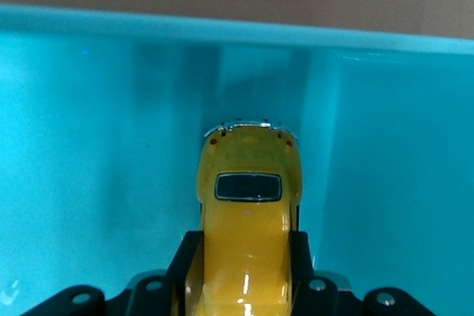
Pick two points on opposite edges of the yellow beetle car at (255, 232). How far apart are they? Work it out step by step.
Actual size ≈ 3.1 cm
Endpoints: (205, 232), (288, 233)
Apparent size = √((288 − 205)² + (233 − 232)²) = 83 px
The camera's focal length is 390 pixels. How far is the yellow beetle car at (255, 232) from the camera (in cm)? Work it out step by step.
Distance from the camera = focal length × actual size / apparent size = 390 × 3.1 / 83 = 14.6 cm
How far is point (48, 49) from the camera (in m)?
0.153
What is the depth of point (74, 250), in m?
0.175
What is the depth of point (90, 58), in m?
0.160
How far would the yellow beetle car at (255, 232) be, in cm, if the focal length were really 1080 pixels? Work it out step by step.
Distance from the camera = focal length × actual size / apparent size = 1080 × 3.1 / 83 = 40.3 cm
